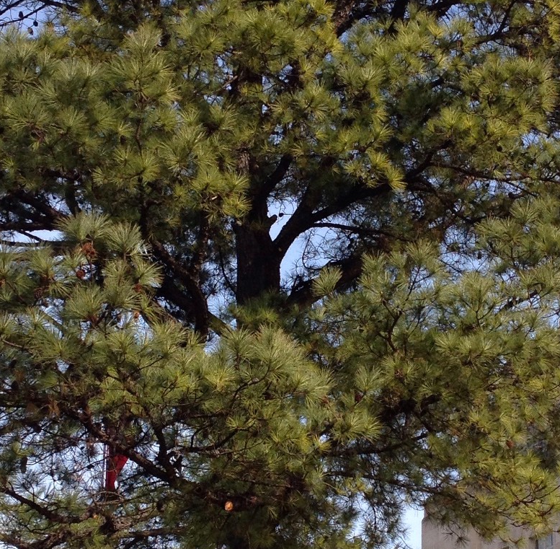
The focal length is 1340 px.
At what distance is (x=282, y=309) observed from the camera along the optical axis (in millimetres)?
10108

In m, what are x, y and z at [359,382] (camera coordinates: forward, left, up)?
(8.70, -0.51, -0.69)

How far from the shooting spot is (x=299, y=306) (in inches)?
396

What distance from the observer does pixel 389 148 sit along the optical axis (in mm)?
9967

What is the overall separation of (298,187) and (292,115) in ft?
5.33

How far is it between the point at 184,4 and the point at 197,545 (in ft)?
12.9

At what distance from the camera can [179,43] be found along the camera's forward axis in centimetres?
928

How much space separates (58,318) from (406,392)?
2393mm

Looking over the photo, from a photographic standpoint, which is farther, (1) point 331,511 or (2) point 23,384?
(1) point 331,511

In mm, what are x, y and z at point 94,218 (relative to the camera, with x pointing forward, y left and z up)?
(8354, 1165, 347)

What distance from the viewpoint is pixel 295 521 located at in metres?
10.0

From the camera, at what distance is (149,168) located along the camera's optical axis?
8.53 m

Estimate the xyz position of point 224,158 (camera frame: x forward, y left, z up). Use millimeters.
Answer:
(9209, 384, 802)

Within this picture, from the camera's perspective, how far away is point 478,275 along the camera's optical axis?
8.84 meters

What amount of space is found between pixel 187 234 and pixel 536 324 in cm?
318

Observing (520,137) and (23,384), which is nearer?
(23,384)

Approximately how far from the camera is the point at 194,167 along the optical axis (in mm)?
8837

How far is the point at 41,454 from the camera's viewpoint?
9706 millimetres

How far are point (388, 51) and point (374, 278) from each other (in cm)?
173

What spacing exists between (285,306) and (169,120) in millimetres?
2109

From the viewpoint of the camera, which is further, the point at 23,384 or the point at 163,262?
the point at 163,262
